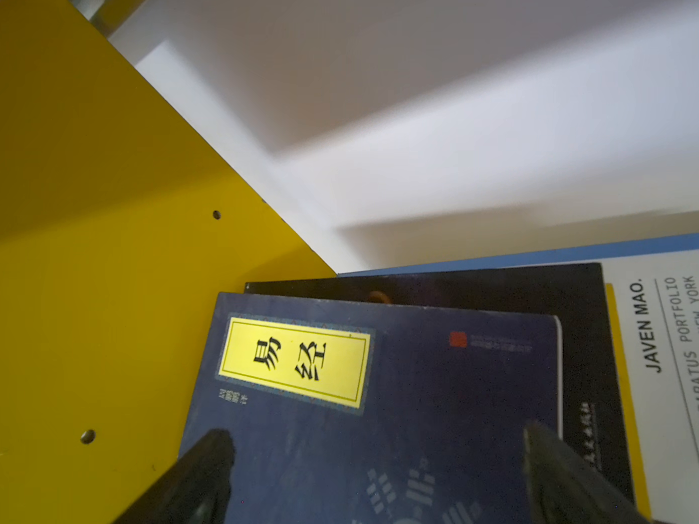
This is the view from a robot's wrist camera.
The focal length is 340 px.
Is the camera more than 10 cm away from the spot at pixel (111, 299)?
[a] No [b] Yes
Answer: b
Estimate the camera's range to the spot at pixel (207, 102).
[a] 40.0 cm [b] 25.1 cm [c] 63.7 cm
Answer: b
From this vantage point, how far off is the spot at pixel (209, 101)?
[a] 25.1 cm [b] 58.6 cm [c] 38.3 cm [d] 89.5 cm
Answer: a
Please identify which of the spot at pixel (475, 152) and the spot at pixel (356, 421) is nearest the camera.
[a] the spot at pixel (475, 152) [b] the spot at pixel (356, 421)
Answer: b
